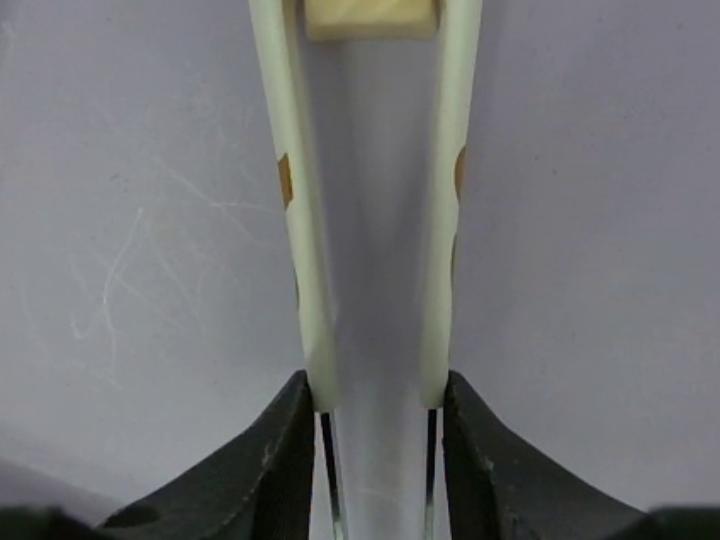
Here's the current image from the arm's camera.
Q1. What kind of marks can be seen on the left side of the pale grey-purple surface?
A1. Thin, pale scratches run across it in several directions.

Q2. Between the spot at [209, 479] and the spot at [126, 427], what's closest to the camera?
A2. The spot at [209, 479].

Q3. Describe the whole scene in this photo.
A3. Two long, pale gripper fingers with black mounts reach up from the bottom of the view. A pale yellow block sits between them at the top edge. Behind them is a plain grey-purple surface with light scratches and a few small dark specks.

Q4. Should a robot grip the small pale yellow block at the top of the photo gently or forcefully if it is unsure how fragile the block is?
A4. Gently

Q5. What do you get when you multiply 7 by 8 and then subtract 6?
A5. The result is 50

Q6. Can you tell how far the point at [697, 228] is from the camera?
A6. Approximately 5.7 inches.

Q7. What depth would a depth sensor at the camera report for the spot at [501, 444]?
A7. Approximately 4.0 inches.

